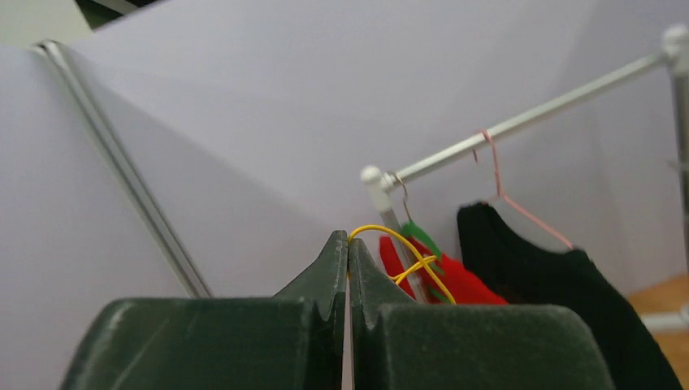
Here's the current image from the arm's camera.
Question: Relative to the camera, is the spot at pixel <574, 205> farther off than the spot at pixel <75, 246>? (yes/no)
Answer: yes

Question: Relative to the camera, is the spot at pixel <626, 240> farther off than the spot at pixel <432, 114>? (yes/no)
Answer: yes

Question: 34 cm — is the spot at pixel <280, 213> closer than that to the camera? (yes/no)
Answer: no

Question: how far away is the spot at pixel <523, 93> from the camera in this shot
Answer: 67.3 cm

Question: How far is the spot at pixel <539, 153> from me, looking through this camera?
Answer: 70.8 cm

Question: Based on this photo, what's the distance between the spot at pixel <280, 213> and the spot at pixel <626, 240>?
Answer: 76.5 cm

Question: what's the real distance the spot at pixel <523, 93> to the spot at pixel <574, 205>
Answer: 27.2 cm

